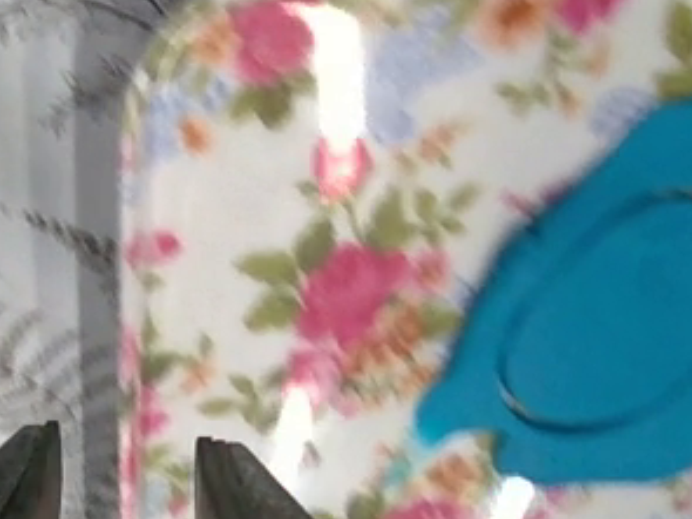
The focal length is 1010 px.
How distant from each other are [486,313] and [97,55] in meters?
0.11

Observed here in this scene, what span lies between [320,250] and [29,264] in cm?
5.9

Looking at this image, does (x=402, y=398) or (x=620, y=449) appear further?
(x=620, y=449)

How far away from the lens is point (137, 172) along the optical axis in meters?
0.18

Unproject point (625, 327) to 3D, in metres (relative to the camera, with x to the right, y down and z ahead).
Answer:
(0.064, 0.017, 0.257)

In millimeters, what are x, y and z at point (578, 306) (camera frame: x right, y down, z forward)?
(51, 11, 245)

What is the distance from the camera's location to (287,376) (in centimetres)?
21.9

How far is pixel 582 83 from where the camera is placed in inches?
8.49

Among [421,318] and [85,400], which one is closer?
[85,400]

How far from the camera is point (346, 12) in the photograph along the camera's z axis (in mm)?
182

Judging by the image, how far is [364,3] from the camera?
18.4 centimetres

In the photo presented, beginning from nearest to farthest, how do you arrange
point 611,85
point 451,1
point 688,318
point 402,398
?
point 451,1 < point 611,85 < point 402,398 < point 688,318

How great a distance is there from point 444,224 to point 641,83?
4.8 cm

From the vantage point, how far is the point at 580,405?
26.4 centimetres

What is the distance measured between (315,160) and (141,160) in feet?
0.12

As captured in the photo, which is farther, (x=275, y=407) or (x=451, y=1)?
(x=275, y=407)

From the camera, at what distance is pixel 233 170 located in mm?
187

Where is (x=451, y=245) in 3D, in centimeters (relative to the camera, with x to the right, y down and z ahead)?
(2.1, -0.3, 22.2)

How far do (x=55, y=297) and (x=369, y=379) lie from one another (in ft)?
0.26

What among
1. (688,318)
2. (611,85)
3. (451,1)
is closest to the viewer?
(451,1)

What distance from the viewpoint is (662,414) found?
28.2cm

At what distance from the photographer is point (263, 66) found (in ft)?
0.59

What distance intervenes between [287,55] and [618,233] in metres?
0.10
